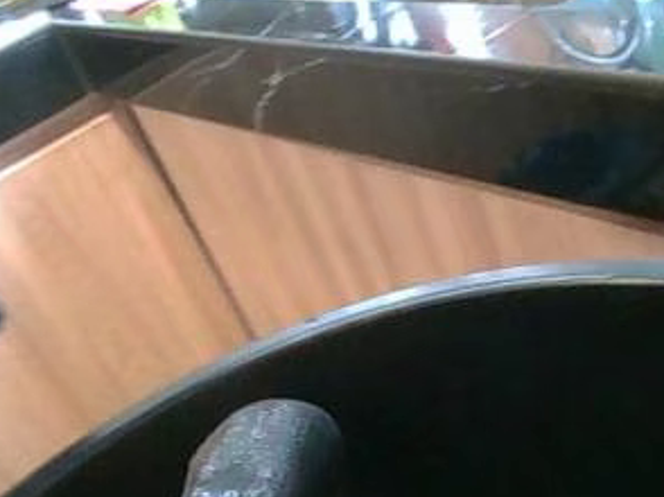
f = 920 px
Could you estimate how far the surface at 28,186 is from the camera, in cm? approx. 118.7 centimeters
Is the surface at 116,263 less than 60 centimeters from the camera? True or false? false
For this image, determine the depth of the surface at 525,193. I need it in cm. approx. 65.7 centimeters
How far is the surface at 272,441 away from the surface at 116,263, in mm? approx. 1225 millimeters
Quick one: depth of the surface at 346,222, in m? approx. 0.921 meters
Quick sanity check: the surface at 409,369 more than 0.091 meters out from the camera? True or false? true
